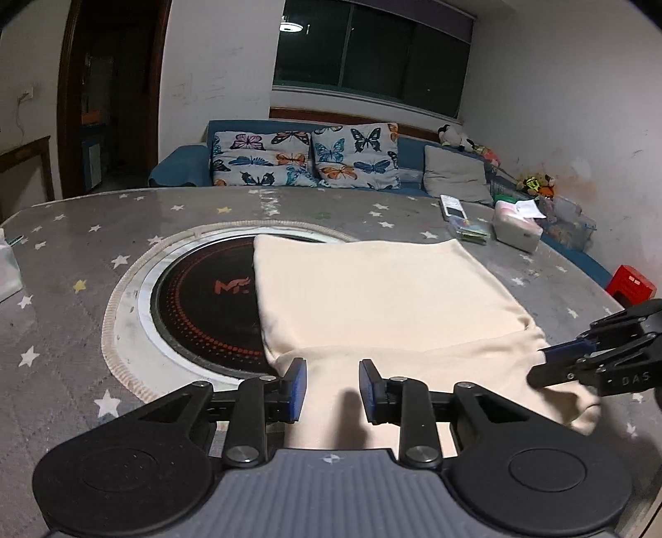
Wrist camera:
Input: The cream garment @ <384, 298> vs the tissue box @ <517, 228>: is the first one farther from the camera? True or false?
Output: false
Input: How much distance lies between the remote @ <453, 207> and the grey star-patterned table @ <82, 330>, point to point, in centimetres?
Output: around 65.2 cm
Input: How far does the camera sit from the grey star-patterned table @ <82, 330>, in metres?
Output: around 0.197 m
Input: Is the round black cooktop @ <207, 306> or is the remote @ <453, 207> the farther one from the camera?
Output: the remote
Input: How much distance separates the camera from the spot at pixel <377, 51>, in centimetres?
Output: around 228.7 cm
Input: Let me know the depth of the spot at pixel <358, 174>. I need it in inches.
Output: around 76.0 in
